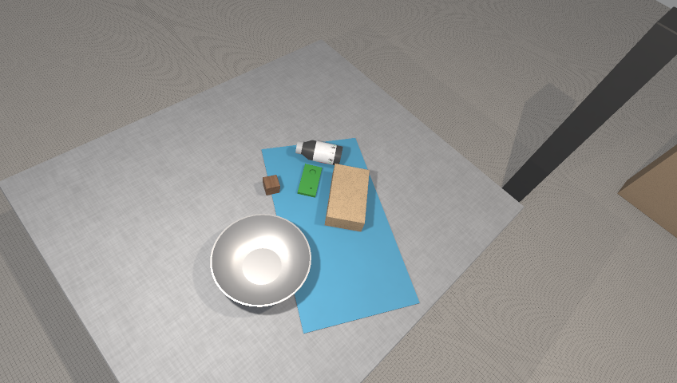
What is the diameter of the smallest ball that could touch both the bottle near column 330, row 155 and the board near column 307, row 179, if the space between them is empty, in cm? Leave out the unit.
1.1
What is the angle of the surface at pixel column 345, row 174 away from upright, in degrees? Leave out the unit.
90
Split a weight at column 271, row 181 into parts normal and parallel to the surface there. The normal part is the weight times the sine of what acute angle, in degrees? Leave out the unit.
90
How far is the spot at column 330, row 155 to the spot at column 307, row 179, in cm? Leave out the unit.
7.7
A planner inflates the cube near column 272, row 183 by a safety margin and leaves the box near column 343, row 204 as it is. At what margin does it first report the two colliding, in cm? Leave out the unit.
11.0
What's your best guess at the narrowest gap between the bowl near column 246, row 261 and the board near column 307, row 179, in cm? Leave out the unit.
10.3
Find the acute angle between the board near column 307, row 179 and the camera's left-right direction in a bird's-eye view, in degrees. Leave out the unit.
81
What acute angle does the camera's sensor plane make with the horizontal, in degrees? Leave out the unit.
34
